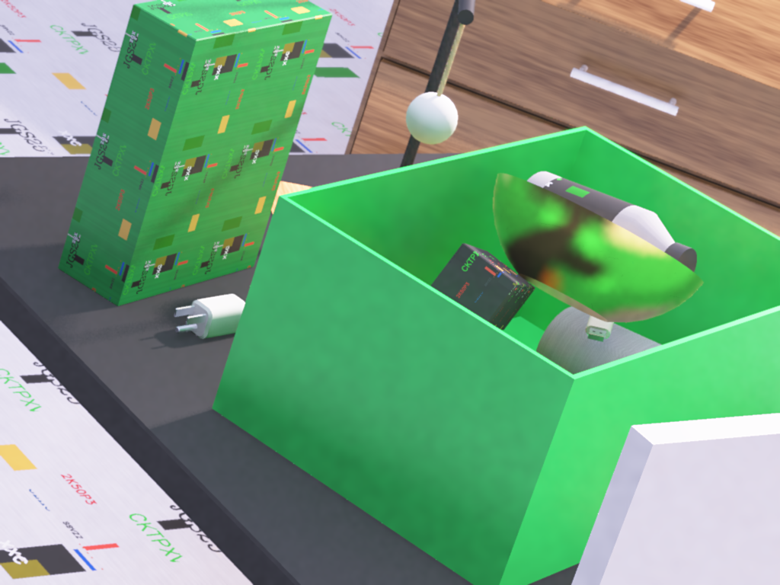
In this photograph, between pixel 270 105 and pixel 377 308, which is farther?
pixel 270 105

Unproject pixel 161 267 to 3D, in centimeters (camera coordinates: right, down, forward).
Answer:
(-17.0, -1.8, 235.7)

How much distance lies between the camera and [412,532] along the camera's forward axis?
214.4 centimetres

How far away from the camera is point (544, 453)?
2.067m

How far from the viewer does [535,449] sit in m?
2.071

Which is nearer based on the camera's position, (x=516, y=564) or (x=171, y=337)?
(x=516, y=564)

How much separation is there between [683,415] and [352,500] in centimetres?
23.9

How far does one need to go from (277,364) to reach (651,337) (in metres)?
0.384

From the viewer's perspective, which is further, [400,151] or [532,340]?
[400,151]

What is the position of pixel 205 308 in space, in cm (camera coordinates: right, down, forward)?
(-13.5, 1.1, 232.0)

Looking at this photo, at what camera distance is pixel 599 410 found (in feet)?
6.876

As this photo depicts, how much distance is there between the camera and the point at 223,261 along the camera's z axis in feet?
7.960

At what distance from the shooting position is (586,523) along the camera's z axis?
217.0 cm

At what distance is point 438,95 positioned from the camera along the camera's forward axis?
2.442 meters

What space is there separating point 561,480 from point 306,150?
7.594ft

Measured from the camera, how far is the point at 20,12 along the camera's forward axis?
4524mm

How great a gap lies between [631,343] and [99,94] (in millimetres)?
2090

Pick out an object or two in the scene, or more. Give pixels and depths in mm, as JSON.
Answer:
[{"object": "box", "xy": [192, 143], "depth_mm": 2309}]
